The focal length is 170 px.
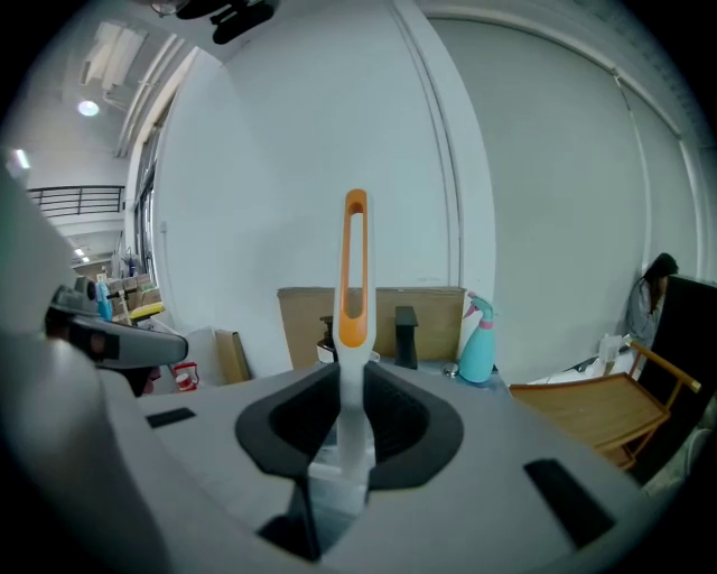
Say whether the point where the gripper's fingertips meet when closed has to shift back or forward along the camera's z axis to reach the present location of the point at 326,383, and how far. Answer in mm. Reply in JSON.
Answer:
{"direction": "back", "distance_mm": 19}

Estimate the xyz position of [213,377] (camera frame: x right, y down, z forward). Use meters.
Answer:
(-0.823, 0.532, 0.714)

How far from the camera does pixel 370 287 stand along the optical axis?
0.115 m

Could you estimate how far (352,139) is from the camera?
426 mm

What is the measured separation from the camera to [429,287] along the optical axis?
43.8 cm

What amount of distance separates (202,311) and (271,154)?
961 mm

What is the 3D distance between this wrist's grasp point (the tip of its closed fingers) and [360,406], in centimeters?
3.1

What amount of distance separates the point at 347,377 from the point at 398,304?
1.248ft

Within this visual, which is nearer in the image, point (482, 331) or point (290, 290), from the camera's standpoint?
point (482, 331)

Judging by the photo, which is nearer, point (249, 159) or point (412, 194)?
point (412, 194)

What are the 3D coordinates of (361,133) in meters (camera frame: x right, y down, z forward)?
(0.010, -0.456, 0.416)

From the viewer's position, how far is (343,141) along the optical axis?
43.4 centimetres

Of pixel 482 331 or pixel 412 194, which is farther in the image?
pixel 412 194

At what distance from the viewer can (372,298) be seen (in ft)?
0.373

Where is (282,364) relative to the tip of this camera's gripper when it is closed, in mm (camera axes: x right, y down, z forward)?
(-325, 305, 564)

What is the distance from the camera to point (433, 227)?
422 millimetres

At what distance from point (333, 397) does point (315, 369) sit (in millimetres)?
21

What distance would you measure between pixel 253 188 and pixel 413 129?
0.600m

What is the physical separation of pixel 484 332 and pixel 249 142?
3.428ft

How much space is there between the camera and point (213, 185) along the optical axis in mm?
614

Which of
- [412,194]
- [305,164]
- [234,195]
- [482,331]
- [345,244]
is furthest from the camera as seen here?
[234,195]

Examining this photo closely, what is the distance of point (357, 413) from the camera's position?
3.81 inches

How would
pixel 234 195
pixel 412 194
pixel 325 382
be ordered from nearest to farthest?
pixel 325 382, pixel 412 194, pixel 234 195

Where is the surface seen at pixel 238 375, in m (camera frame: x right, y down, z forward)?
(-0.647, 0.492, 0.735)

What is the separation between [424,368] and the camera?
1.338 feet

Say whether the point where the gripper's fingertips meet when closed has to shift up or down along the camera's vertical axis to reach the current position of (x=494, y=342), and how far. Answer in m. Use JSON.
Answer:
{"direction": "down", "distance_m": 0.078}

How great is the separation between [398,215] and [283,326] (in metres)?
0.561
